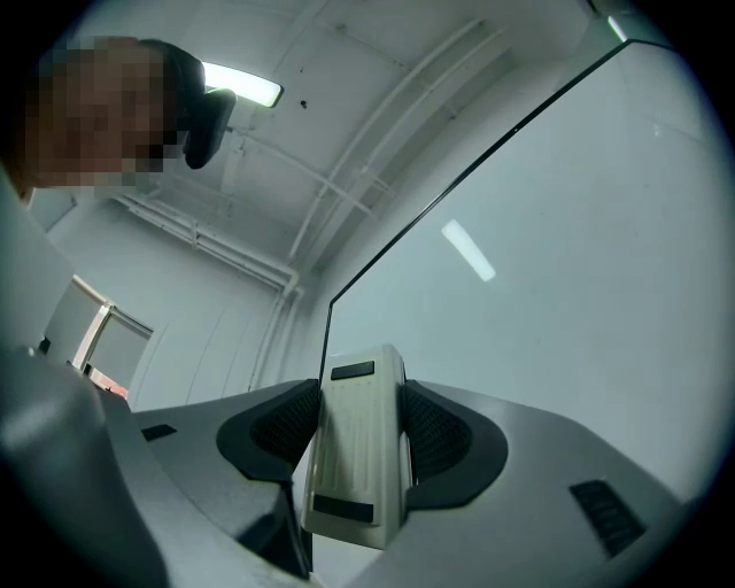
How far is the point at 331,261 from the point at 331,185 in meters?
1.35

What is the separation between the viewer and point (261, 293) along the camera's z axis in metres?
2.00

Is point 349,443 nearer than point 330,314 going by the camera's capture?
Yes

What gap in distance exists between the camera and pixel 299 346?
6.501 feet

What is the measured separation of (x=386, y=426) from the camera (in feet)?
0.23

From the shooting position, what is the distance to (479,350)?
148 millimetres

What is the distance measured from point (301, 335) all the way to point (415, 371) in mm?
2099

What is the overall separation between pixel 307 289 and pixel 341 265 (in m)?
0.78

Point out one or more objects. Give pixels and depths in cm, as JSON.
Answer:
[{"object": "cream-white eraser", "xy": [357, 454], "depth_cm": 6.4}]

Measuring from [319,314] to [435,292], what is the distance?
6.189 feet

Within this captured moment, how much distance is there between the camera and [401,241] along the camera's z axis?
1.179ft

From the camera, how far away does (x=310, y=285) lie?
102.22 inches

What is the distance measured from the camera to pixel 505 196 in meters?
0.18

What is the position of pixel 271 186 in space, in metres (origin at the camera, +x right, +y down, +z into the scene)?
(-1.200, -1.385, 1.893)

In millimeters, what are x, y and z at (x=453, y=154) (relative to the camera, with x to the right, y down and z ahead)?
(677, -1059, 1031)

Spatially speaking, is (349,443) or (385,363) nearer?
(349,443)

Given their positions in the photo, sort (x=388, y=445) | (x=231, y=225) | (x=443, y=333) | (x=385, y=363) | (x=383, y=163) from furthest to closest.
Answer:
(x=231, y=225), (x=383, y=163), (x=443, y=333), (x=385, y=363), (x=388, y=445)

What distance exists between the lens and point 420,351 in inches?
8.19
